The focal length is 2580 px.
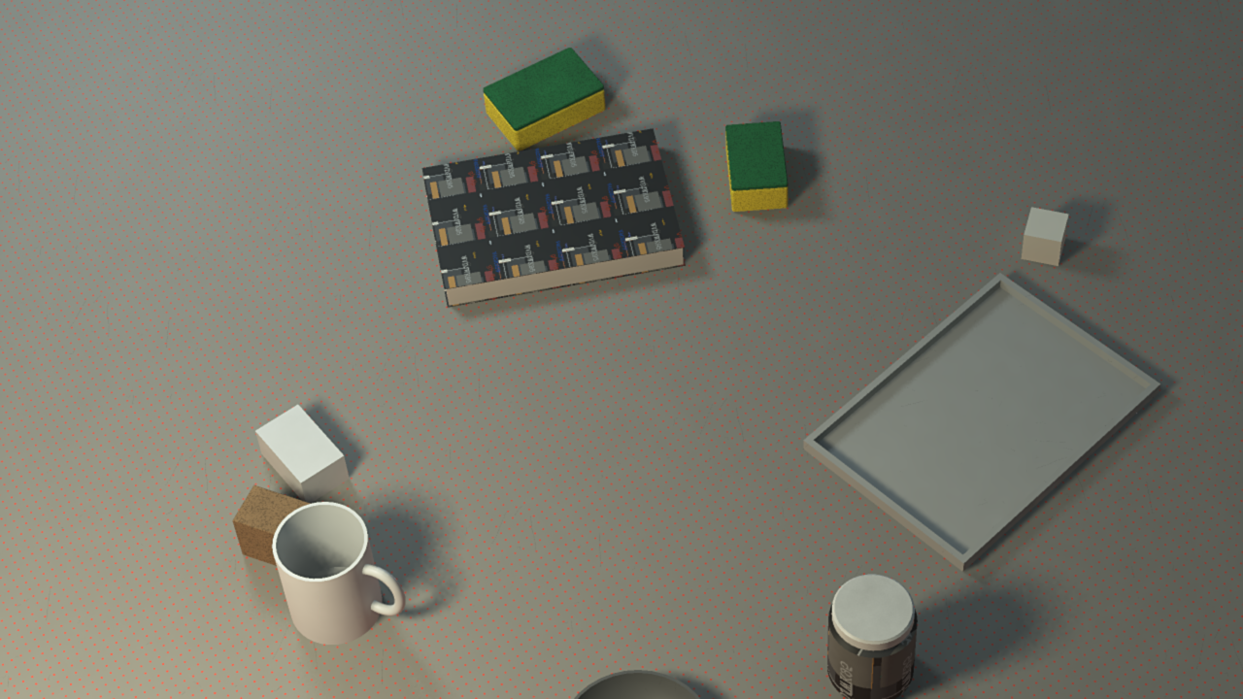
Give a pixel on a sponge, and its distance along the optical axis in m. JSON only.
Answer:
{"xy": [756, 166], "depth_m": 2.695}

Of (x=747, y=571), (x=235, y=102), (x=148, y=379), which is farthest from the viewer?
(x=235, y=102)

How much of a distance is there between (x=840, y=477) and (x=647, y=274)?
32.2 cm

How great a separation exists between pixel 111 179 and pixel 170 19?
9.56 inches

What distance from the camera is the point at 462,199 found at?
8.859ft

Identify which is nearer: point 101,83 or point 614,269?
point 614,269

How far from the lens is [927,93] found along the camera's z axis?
110.25 inches

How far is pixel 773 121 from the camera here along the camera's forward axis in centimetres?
273.2

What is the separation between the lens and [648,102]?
2.81m

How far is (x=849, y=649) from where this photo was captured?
2274 millimetres

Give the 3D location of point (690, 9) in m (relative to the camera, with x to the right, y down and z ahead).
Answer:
(0.078, -0.382, 2.898)

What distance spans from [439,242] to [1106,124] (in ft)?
2.38

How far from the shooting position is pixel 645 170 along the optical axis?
271.2cm

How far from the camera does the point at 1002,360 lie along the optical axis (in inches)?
101.12

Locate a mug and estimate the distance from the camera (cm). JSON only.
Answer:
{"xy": [327, 553], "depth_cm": 243.7}

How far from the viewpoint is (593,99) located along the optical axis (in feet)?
9.13

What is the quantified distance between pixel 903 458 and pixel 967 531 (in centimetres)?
10.3

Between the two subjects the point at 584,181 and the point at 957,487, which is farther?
the point at 584,181

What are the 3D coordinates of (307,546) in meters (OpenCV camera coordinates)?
(-0.294, 0.184, 2.416)
